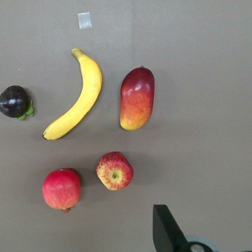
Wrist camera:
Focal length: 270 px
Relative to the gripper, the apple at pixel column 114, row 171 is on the right.
